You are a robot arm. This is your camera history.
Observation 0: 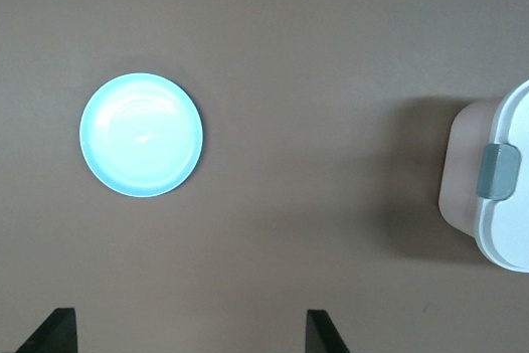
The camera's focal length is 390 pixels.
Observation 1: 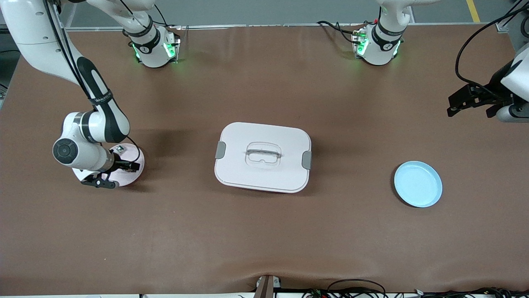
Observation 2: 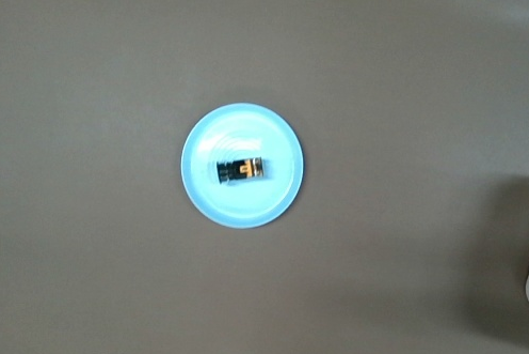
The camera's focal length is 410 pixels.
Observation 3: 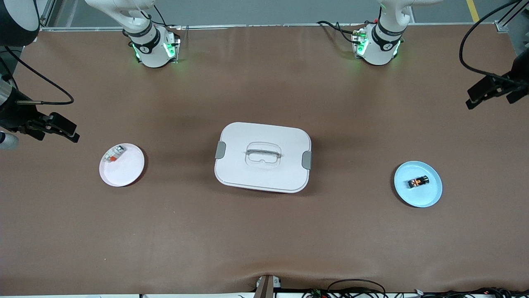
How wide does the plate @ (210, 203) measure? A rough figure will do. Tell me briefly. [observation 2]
I'd put it at 0.19m.
